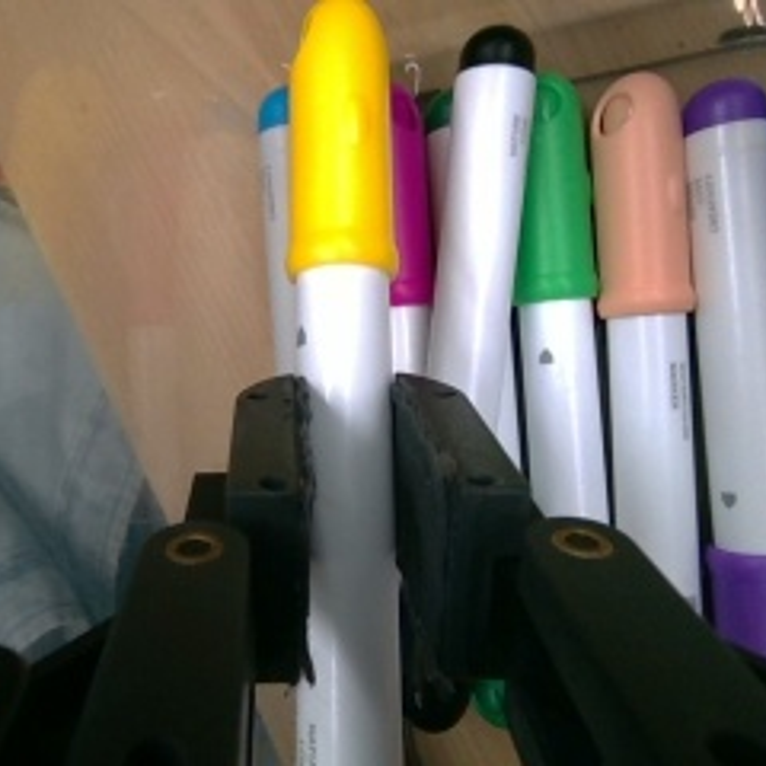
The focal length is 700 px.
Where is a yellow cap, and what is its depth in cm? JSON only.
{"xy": [343, 240], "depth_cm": 9.6}
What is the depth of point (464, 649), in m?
0.076
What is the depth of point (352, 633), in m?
0.090
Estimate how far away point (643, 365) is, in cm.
13.3
